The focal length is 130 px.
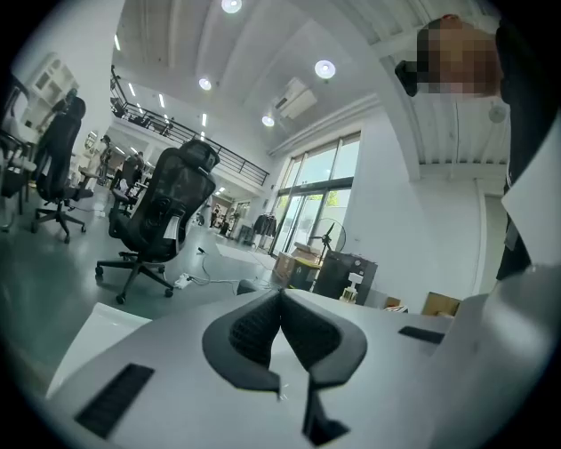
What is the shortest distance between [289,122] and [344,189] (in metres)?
4.540

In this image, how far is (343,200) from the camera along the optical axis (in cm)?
341.2

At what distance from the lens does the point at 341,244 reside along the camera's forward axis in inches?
102.12

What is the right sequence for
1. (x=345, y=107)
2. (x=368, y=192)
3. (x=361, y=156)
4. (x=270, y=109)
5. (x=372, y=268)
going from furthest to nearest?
(x=270, y=109)
(x=345, y=107)
(x=361, y=156)
(x=368, y=192)
(x=372, y=268)

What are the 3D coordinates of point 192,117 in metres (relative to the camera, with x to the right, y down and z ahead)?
(-4.376, -5.333, 4.960)

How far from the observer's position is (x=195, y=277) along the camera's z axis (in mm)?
1384

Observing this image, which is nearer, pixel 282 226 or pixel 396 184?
pixel 396 184

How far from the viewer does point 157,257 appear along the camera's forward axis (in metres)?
0.738

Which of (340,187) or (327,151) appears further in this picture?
(327,151)

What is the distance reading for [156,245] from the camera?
69.5 cm

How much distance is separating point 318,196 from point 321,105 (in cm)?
360.2

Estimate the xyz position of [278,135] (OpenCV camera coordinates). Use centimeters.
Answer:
(-9.3, -480.0, 650.9)

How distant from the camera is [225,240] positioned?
5.029m

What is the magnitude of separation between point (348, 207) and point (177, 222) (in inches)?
118.55

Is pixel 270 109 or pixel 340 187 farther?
pixel 270 109

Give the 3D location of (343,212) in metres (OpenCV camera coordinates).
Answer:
(1.623, -0.298, 3.281)

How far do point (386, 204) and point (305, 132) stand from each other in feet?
14.963

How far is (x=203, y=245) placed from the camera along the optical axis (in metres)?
2.891

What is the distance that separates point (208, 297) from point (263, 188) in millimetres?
6791

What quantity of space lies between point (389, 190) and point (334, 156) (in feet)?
8.548

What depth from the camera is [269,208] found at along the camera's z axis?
6.273m

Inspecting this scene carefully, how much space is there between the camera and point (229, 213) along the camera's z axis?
7.875m

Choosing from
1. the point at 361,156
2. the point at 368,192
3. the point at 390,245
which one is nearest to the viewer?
the point at 390,245
